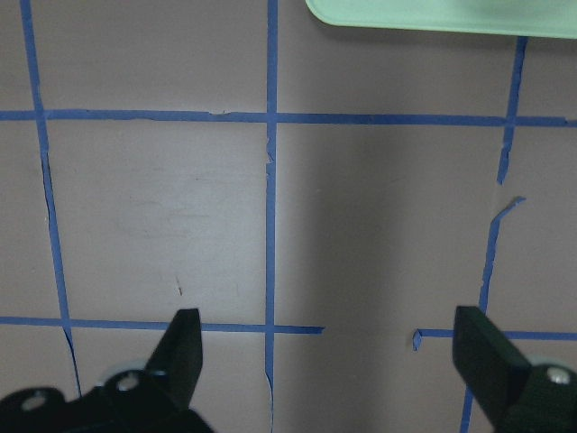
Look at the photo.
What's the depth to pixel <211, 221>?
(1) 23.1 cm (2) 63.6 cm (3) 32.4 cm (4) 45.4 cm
4
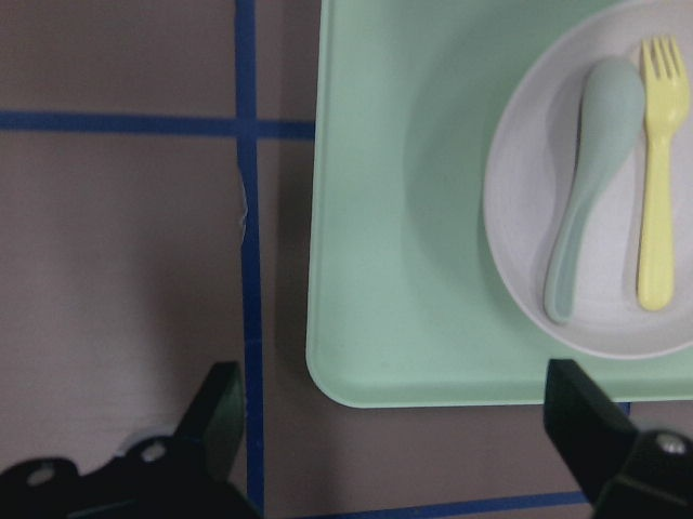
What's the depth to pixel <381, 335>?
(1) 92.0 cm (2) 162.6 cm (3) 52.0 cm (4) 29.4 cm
4
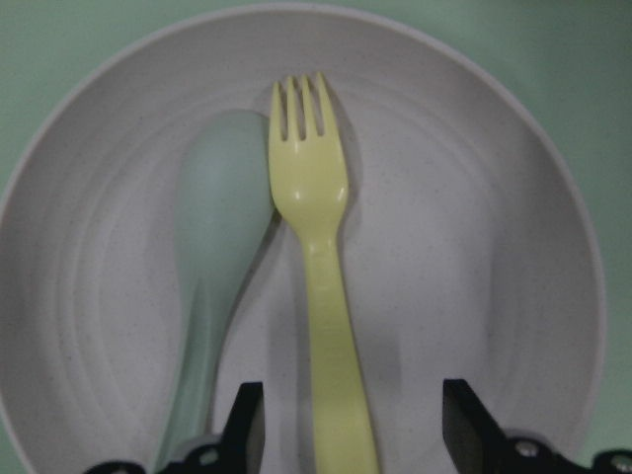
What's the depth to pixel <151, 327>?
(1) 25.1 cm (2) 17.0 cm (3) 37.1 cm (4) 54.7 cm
2
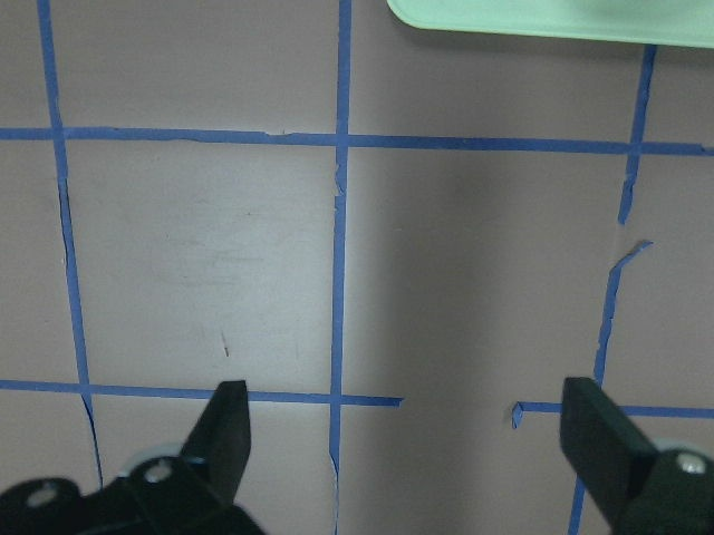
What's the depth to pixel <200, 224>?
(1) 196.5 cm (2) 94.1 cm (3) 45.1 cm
3
